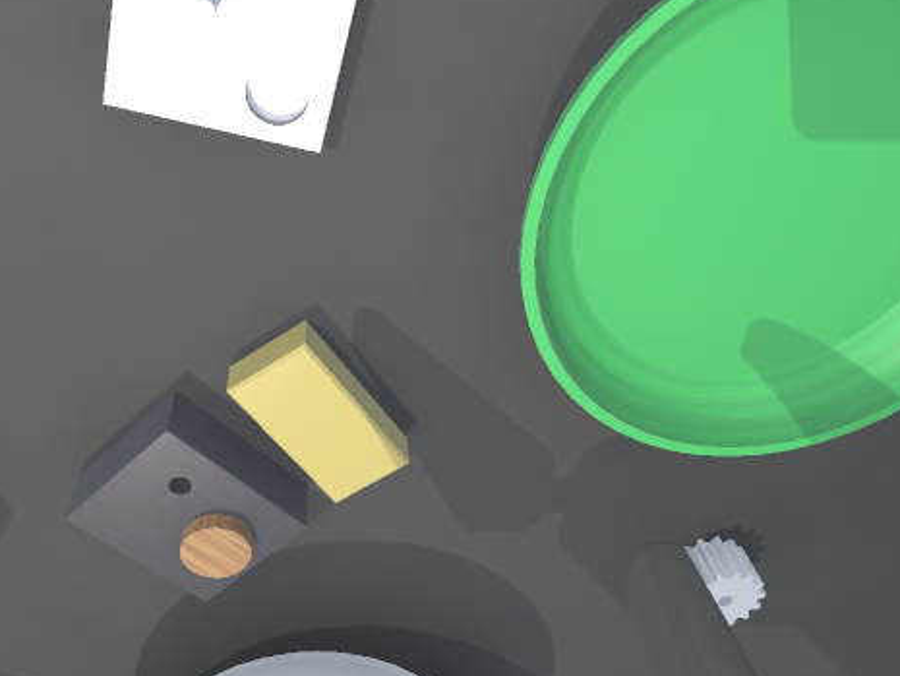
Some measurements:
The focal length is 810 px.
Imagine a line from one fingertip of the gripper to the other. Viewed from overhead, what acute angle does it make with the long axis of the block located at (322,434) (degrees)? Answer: 54
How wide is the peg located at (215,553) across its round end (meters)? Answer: 0.03
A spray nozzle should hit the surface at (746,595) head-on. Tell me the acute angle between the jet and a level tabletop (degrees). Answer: 90
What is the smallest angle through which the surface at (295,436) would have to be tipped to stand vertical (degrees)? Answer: 90
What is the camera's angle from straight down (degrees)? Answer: 34
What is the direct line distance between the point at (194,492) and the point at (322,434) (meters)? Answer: 0.05
